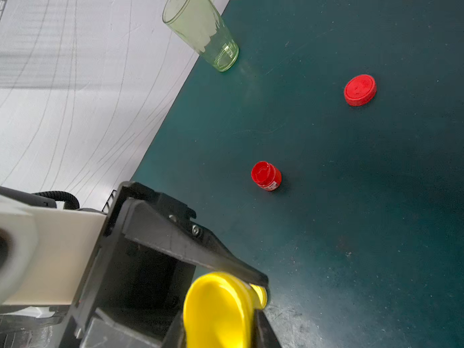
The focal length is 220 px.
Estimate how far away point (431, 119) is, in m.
0.233
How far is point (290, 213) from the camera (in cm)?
30.1
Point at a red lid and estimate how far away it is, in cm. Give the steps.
Location: (360, 92)
Endpoints: (354, 78), (366, 103)
Apparent size = sqrt((366 - 354)^2 + (103 - 78)^2) = 28 px
Actual size: about 3.5 cm
Depth = focal length * actual size / apparent size = 220 * 3.5 / 28 = 27.5 cm
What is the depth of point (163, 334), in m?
0.103
